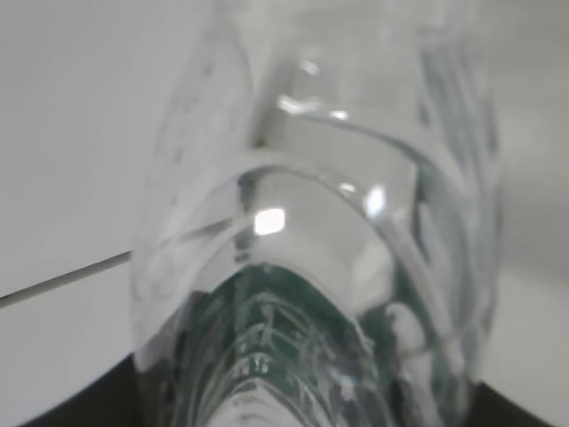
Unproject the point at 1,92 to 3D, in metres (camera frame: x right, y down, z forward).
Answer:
(-0.184, -0.068, 0.286)

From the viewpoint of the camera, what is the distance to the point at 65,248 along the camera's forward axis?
1.022 ft

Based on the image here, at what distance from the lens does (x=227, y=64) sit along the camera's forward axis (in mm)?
342

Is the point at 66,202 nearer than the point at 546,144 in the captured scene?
No

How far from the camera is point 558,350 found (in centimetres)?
24.0

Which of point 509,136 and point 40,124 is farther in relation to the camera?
point 40,124

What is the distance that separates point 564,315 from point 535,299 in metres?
0.016

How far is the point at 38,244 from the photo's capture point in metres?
0.303

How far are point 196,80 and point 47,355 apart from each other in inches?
9.01

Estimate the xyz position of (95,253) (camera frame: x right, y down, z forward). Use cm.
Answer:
(-13.9, 4.0, 32.2)

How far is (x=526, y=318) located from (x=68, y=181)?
30.6 centimetres

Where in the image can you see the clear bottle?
[310, 249]

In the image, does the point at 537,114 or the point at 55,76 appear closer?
the point at 537,114

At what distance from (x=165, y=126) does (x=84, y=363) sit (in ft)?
0.618

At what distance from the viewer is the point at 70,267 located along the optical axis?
0.314 meters

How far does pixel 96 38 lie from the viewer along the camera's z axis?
0.314m

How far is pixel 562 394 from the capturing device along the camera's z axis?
246 mm

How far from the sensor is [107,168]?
32.3cm
